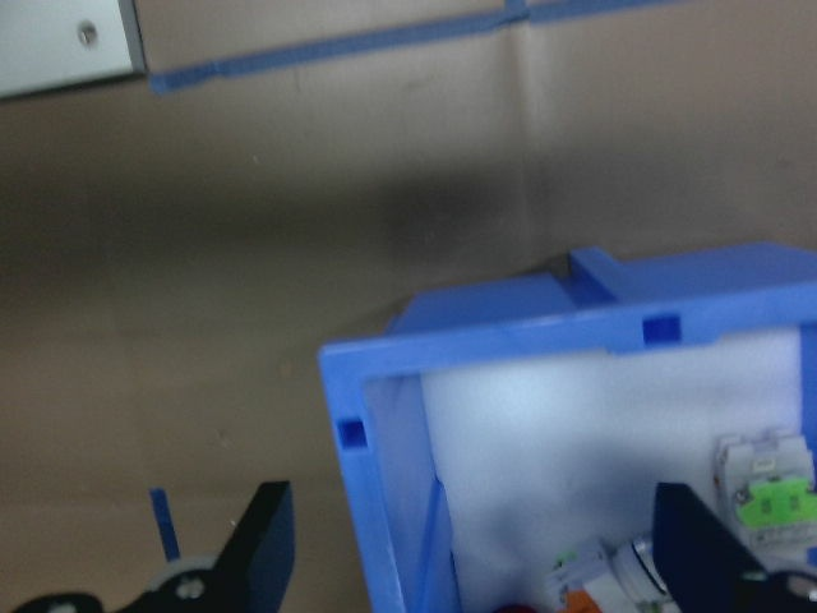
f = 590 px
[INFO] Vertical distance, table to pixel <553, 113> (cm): 0
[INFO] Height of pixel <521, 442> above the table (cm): 2
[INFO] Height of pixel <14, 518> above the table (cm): 0
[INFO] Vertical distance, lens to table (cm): 30
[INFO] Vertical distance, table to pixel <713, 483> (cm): 2
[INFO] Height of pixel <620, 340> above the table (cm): 14
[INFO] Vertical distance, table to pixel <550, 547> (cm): 2
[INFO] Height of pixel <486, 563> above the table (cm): 2
